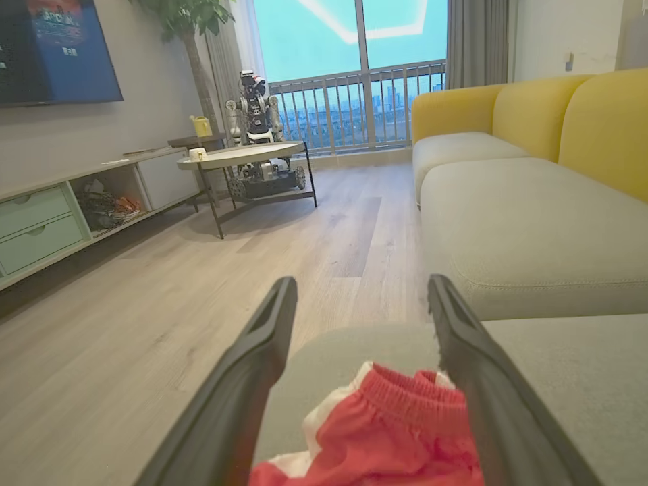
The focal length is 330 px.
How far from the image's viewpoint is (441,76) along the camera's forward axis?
3447mm

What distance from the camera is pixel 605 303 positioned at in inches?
19.93

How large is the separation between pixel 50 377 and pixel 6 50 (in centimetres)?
174.6

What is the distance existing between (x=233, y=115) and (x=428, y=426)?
291.0cm

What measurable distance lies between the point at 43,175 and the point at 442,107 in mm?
2696

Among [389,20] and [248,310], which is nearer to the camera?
[248,310]

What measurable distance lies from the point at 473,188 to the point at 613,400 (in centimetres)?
84.5

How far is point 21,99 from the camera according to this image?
1869 mm

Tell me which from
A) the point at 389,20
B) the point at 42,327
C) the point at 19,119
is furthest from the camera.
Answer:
the point at 389,20

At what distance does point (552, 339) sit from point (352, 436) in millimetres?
307

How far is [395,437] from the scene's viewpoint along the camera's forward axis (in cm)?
19.0

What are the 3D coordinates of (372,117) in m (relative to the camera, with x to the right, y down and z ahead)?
(0.569, -1.437, 3.809)

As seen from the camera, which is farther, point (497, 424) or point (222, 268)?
point (222, 268)

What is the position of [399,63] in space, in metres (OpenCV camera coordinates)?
(0.822, -1.934, 3.550)

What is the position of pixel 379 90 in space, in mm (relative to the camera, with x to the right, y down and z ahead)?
(626, -1703, 3693)

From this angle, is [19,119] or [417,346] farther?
[19,119]

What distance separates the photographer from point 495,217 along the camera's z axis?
0.778m

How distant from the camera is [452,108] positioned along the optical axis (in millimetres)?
2547

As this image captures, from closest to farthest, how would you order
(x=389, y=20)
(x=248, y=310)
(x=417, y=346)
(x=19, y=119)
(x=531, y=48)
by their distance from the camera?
1. (x=417, y=346)
2. (x=248, y=310)
3. (x=19, y=119)
4. (x=531, y=48)
5. (x=389, y=20)

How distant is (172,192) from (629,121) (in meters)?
2.589

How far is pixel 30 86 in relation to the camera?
1.911 metres

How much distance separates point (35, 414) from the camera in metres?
0.960

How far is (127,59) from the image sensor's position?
264.1cm
